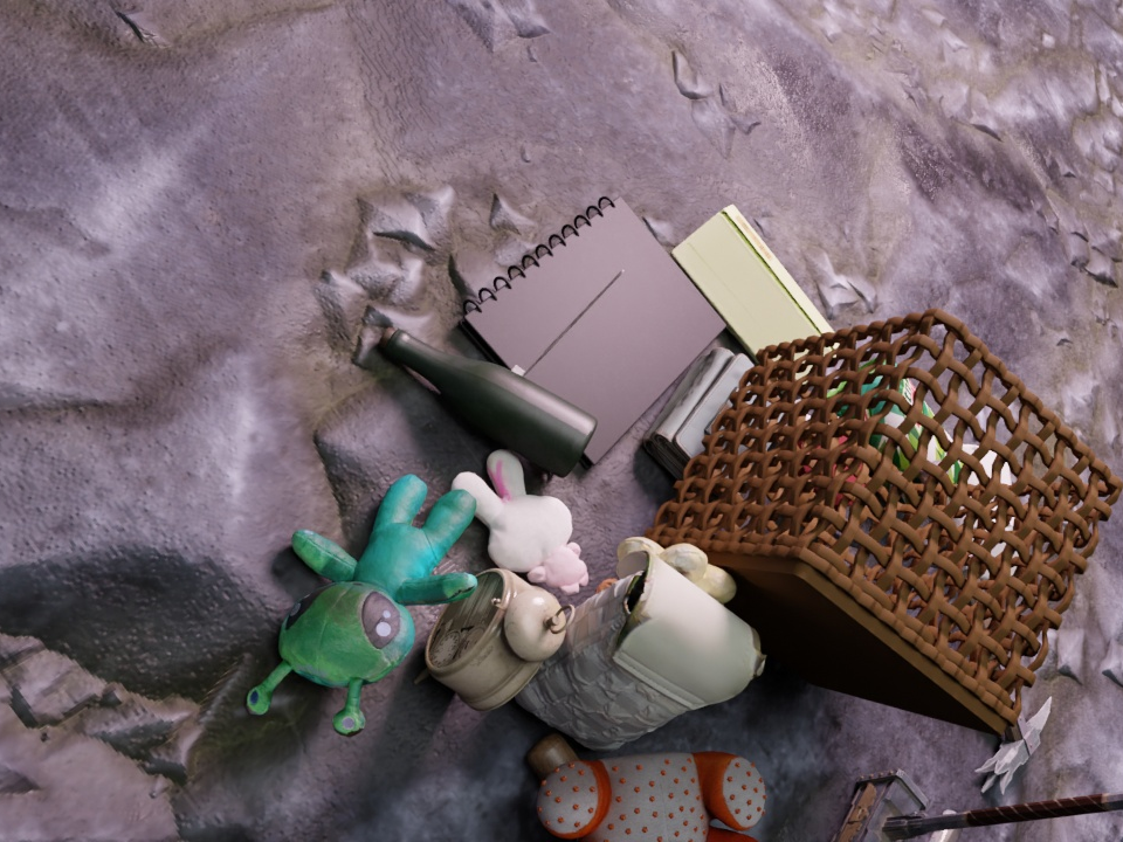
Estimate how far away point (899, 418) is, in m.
1.048
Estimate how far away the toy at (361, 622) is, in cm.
71.5
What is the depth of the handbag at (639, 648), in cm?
76.1
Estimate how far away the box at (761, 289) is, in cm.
107.1
